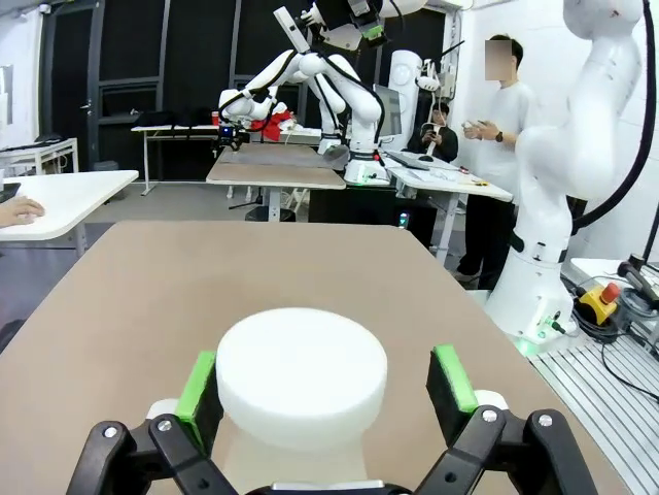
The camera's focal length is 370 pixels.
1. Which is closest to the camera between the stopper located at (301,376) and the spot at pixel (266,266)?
The stopper located at (301,376)
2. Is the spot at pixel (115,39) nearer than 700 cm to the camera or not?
Yes
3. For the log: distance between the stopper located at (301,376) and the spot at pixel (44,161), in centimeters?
About 384.2 cm
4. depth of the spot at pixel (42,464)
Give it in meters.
About 0.187 m
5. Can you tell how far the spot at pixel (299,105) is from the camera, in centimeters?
About 432.1 cm
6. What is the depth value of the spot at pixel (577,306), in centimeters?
About 73.1 cm
